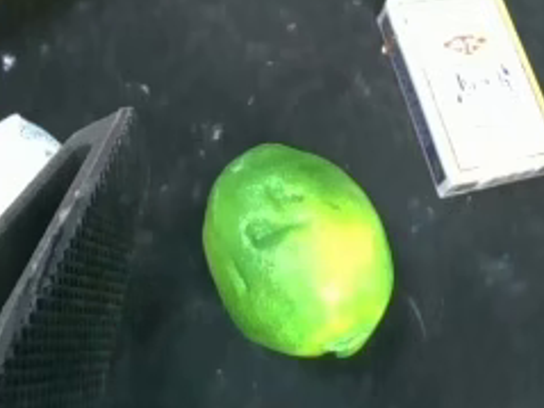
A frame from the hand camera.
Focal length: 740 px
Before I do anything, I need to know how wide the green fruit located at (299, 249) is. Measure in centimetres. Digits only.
6.5
